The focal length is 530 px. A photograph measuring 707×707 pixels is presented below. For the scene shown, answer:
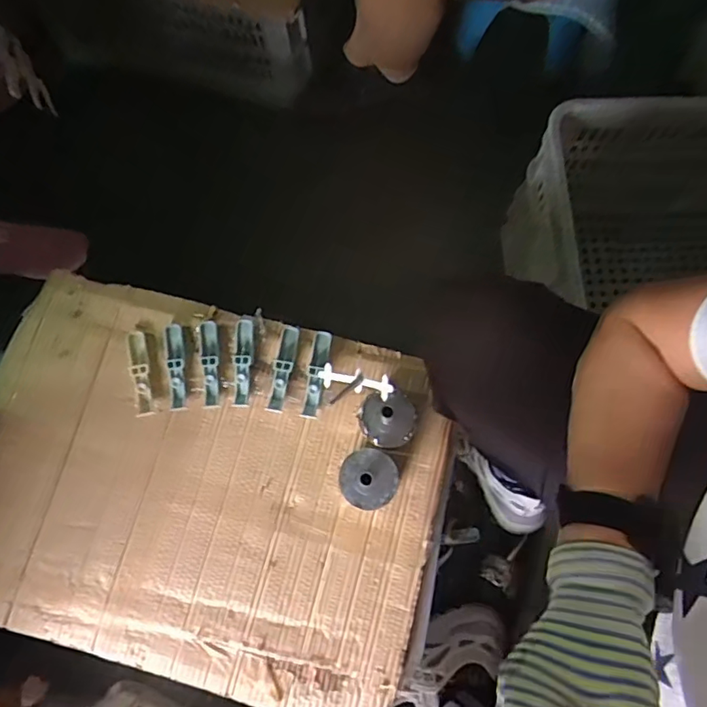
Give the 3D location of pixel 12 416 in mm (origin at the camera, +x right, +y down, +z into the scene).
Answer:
(-401, 74, 618)

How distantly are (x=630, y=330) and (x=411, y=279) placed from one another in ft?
2.193

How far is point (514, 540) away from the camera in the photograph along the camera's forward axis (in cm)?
85.3

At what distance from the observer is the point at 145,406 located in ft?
2.006

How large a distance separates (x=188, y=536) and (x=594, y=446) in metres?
0.436

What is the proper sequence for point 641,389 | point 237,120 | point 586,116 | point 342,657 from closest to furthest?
point 641,389
point 342,657
point 586,116
point 237,120

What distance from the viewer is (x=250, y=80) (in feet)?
4.134

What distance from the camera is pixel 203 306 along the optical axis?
653mm

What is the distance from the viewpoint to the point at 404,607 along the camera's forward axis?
563 millimetres

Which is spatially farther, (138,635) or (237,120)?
(237,120)

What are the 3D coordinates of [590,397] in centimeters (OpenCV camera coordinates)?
(17.4, 3.2, 38.7)

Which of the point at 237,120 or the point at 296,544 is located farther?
the point at 237,120

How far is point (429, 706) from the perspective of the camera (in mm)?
712

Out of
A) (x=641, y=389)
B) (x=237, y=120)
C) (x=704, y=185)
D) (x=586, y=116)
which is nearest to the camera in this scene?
(x=641, y=389)

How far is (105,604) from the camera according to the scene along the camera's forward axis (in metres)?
0.572

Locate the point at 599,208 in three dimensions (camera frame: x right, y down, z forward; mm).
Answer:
(500, -294, 1066)

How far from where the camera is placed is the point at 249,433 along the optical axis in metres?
0.610

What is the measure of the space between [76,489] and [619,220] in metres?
1.103

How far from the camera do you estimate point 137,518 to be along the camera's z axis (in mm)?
592

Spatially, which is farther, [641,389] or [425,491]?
[425,491]

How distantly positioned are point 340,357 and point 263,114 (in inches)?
38.90

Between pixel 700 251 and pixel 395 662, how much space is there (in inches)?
44.11

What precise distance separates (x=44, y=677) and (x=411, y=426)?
0.690 m
